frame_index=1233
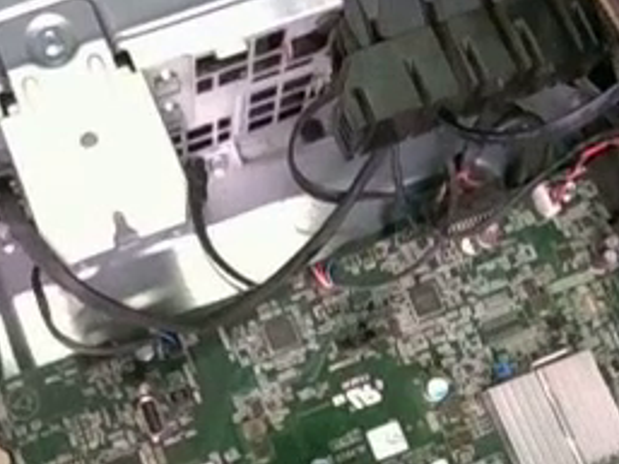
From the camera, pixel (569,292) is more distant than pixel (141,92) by 8.1 cm.
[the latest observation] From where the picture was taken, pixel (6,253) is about 38.8 cm away.
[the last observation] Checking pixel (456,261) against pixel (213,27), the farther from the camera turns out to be pixel (456,261).
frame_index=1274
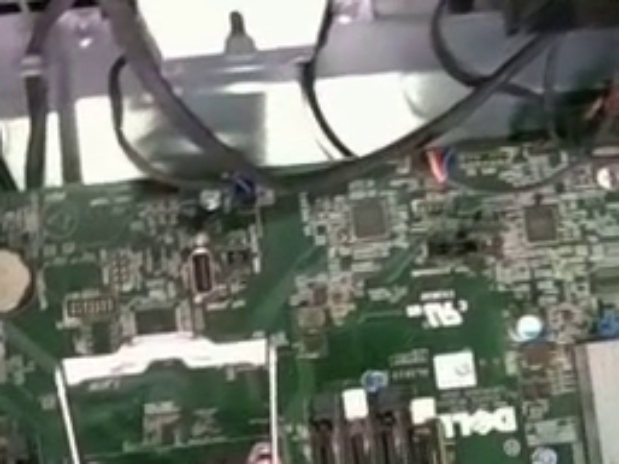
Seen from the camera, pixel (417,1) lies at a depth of 36.5 cm.
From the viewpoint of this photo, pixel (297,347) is 31.8 cm away.
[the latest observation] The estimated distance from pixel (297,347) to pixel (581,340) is 9.7 cm.
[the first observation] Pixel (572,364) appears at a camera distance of 37.3 cm.
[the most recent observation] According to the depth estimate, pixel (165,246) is 31.9 cm from the camera.
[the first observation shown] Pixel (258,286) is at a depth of 37.2 cm.
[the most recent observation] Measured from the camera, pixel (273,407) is 31.0 cm away.
